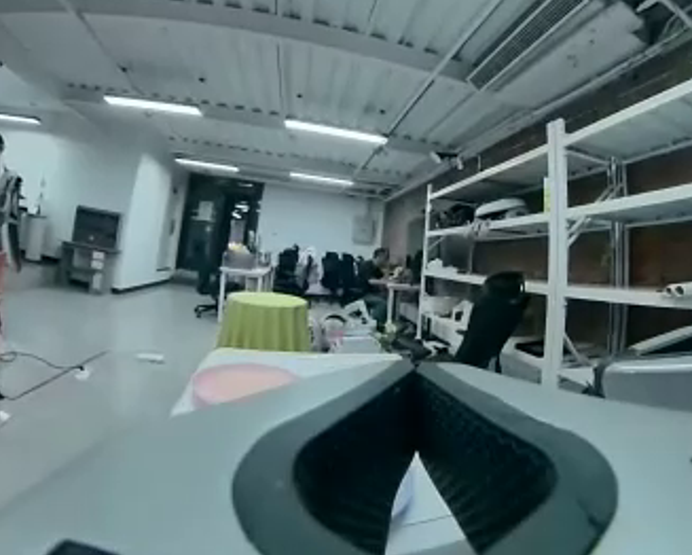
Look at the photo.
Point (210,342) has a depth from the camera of 368.1cm.
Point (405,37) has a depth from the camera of 204.4cm.
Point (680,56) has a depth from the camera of 94.4cm.
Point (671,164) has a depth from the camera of 117.9cm.
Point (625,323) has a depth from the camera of 158.2cm.
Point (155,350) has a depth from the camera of 310.9cm.
